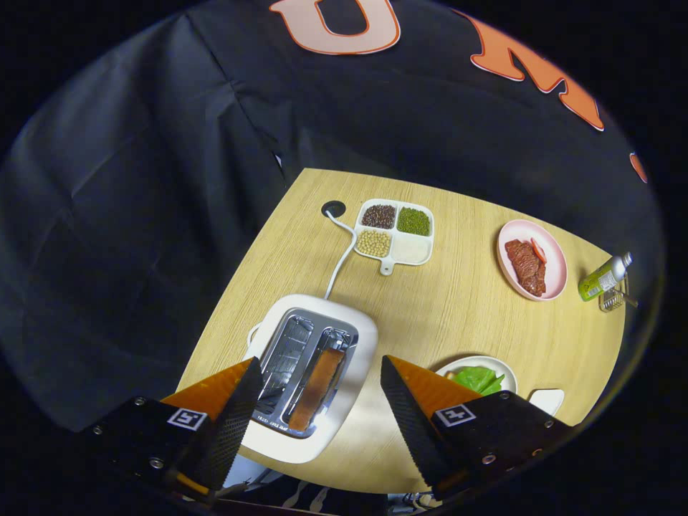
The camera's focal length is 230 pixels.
Where along the depth axis is the spot at [399, 263], counting from the camera?
a) 0.29 metres
b) 0.45 metres
c) 0.71 metres
d) 1.12 metres

b) 0.45 metres

Report the depth value at the spot at [300, 196].
a) 0.61 metres
b) 1.29 metres
c) 0.29 metres
d) 2.71 metres

a) 0.61 metres

Can you tell how far the spot at [128, 276] is from the camera?
a) 0.88 metres
b) 0.46 metres

b) 0.46 metres

The spot at [128, 276] to the spot at [463, 408], how far?
a) 0.47 metres
b) 0.77 metres

b) 0.77 metres

How far away from the viewer does the spot at [470, 248] sit?
a) 0.45 metres
b) 0.26 metres

a) 0.45 metres

I need to know which is nearer the camera, the spot at [225, 141] or the spot at [463, 408].
a) the spot at [463, 408]
b) the spot at [225, 141]

a) the spot at [463, 408]

Is the gap between the camera and the spot at [364, 304] smaller than 0.6 metres?
a) Yes
b) No

a) Yes

